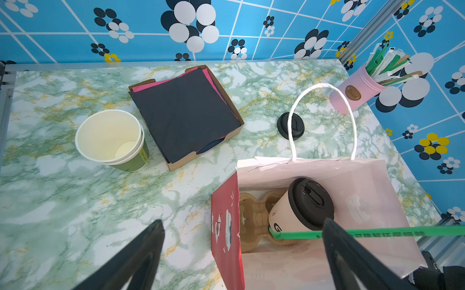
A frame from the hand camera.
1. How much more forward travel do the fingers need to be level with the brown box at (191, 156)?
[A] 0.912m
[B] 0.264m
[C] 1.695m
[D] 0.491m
B
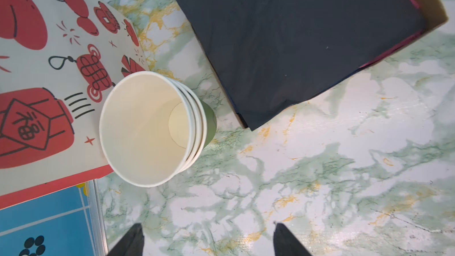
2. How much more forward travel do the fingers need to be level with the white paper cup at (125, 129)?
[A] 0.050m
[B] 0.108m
B
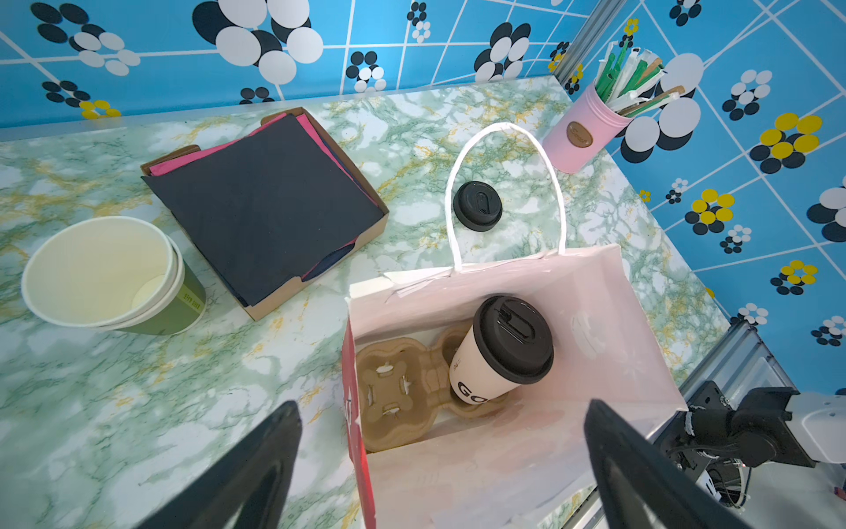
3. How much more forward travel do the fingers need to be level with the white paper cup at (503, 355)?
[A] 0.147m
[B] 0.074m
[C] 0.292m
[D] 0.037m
A
